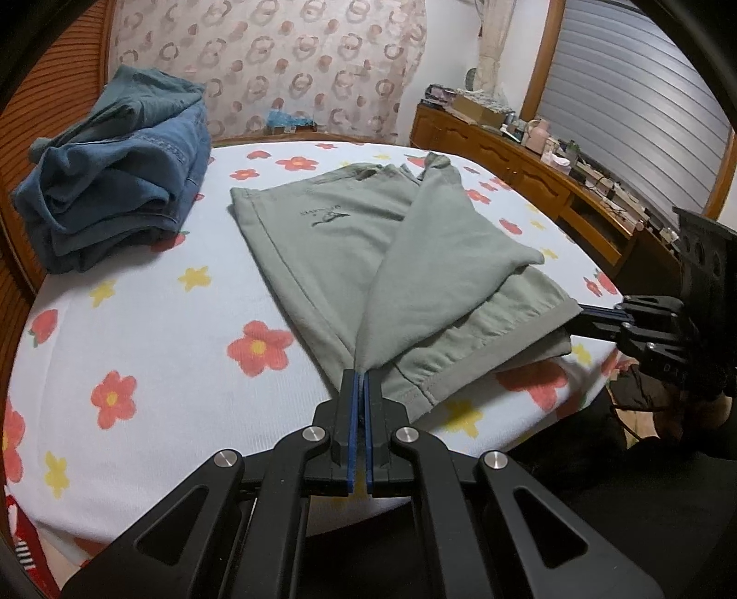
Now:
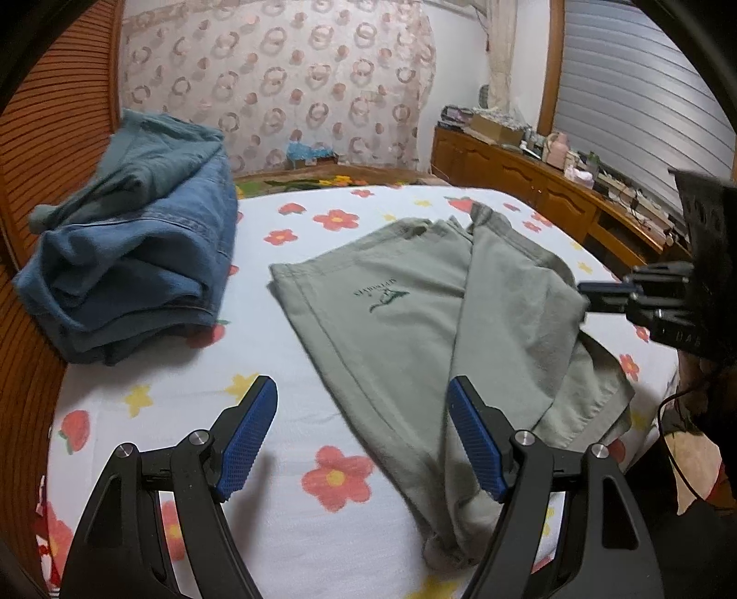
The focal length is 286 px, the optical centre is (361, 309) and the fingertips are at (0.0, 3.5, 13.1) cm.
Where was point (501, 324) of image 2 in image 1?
[436, 242]
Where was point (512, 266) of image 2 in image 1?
[455, 203]
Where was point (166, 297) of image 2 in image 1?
[139, 201]
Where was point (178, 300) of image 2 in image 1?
[148, 206]
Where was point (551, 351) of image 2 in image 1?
[485, 268]
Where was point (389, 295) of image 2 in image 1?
[332, 216]
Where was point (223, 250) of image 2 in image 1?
[193, 179]
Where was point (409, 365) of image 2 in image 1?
[340, 264]
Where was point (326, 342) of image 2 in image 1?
[269, 244]
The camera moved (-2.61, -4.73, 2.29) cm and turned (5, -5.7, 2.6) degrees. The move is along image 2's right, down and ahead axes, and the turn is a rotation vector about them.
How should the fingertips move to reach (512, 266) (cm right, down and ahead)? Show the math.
Same point in image 1: (455, 203)
Lens distortion: too large to triangulate
Depth ≈ 22.0 cm
Right of the camera ≈ 13.1 cm
Down from the camera ≈ -3.7 cm
Offset = (right, down, depth) − fingertips = (13.1, -3.7, 22.0) − (0.0, 3.5, 13.1) = (13.1, -7.2, 8.9) cm
Between the fingers? no
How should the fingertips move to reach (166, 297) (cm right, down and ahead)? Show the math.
Same point in image 1: (139, 201)
Lens distortion: too large to triangulate
Depth ≈ 13.8 cm
Right of the camera ≈ -11.3 cm
Down from the camera ≈ -0.7 cm
Offset = (right, down, depth) − fingertips = (-11.3, -0.7, 13.8) − (0.0, 3.5, 13.1) = (-11.3, -4.2, 0.7) cm
Between the fingers? no
